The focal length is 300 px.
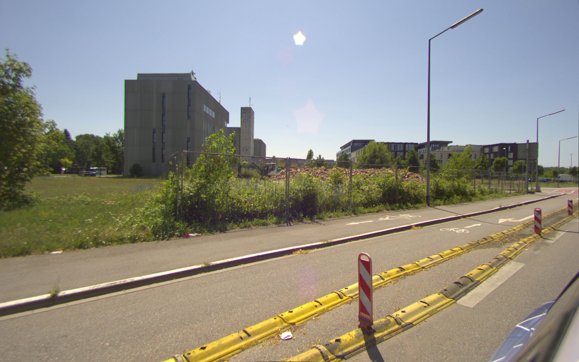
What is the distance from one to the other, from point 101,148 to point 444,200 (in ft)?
266

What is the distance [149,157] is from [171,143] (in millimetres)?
6514

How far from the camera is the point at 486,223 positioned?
10328 mm

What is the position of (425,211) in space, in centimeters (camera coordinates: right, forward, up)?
(594, 1265, -139)

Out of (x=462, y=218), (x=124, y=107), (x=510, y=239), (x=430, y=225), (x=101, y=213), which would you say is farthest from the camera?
(x=124, y=107)

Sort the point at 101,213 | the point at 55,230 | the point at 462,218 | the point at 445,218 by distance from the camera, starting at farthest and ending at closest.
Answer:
the point at 462,218 > the point at 445,218 > the point at 101,213 > the point at 55,230

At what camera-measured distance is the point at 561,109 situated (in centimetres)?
3275

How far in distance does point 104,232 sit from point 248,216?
12.9ft

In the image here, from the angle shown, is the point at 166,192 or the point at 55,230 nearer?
the point at 55,230

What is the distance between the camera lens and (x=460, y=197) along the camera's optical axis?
59.4 feet

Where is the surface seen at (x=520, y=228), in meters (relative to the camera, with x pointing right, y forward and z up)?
(7.11, 9.06, -1.49)

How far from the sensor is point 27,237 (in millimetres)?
5619

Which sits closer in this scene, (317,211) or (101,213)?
(101,213)

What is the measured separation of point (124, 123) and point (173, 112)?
1256cm

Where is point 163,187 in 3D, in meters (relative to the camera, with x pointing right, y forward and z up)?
(-3.27, 8.02, -0.26)

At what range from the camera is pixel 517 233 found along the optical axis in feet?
28.0

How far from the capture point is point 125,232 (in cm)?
646

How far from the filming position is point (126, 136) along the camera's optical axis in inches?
2924

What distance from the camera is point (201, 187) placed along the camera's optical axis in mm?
8479

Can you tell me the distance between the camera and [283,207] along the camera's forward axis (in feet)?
31.0

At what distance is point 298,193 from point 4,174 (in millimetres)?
9724

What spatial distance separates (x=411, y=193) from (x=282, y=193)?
8829mm

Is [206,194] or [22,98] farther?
[22,98]
